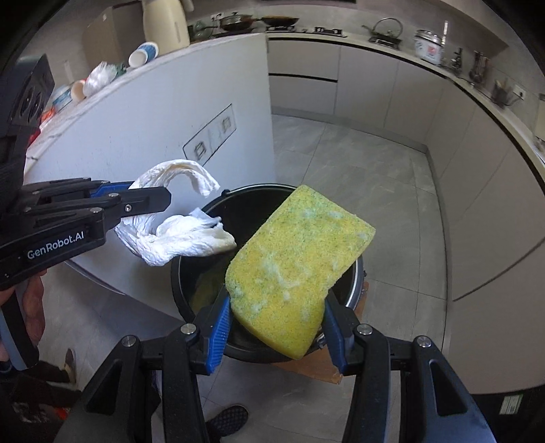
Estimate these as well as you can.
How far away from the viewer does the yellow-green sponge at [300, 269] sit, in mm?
approximately 112 mm
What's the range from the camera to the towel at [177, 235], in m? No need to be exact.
approximately 0.15 m
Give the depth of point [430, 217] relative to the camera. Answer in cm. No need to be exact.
approximately 105 cm
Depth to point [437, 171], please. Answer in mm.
approximately 1126 mm
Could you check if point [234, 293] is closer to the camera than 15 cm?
yes
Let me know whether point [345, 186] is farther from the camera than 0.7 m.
yes
